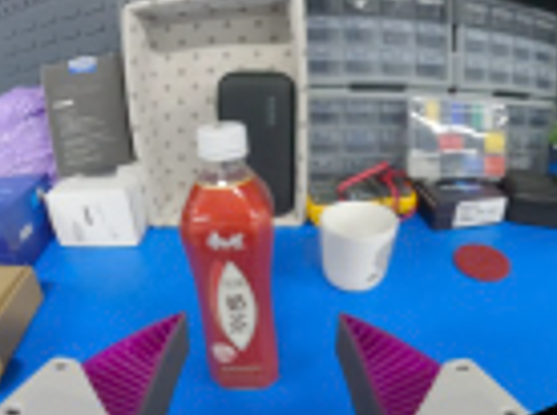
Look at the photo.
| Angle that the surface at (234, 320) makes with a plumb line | 1° |
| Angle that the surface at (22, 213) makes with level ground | 89° |
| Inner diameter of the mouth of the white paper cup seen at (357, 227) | 0.077 m |
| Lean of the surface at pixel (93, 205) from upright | 0° |
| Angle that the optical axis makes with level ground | 26° |
